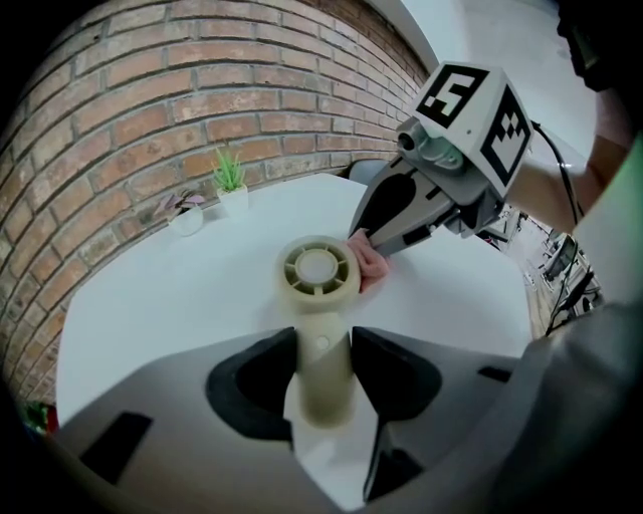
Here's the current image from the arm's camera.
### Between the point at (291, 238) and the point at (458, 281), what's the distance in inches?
Around 9.3 in

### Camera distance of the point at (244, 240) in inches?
Around 8.1 in

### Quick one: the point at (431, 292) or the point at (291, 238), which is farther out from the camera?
The point at (291, 238)

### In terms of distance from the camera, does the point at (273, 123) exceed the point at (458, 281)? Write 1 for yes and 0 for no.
1

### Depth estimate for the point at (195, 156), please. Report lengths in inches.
Around 8.6 in

